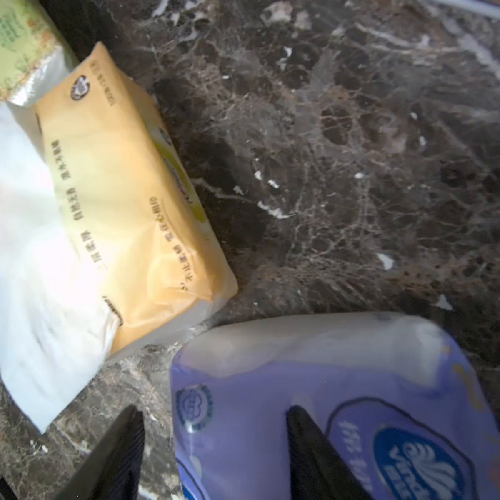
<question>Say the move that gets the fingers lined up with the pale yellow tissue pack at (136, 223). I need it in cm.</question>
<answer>2.9 centimeters to the left, then 5.0 centimeters up</answer>
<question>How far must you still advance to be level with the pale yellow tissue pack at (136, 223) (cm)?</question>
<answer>4.0 centimeters</answer>
